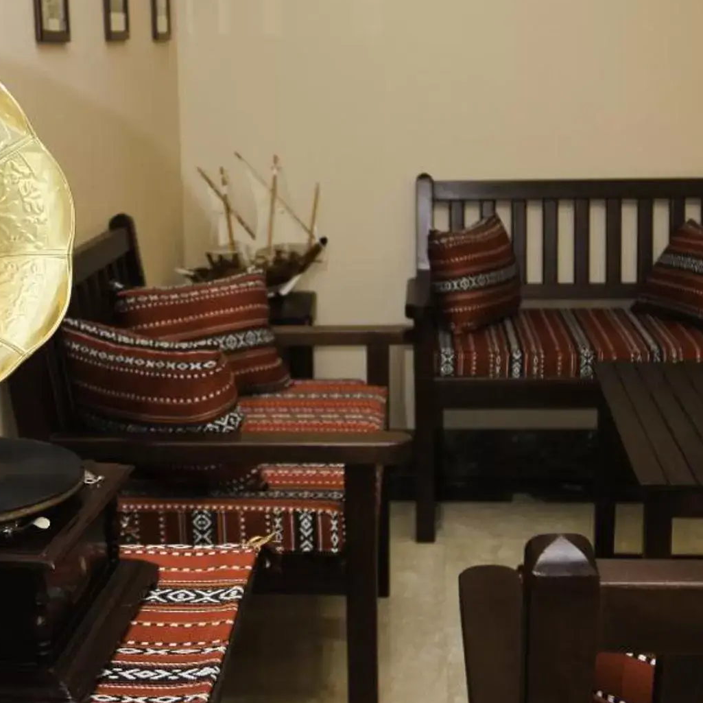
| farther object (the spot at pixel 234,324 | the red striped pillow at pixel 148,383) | the spot at pixel 234,324 |
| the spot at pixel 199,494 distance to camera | 3.4 m |
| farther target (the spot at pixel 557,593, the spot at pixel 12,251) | the spot at pixel 12,251 |
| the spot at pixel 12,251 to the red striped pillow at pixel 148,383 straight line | 1.0 m |
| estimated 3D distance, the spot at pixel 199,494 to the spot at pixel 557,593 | 1.6 m |
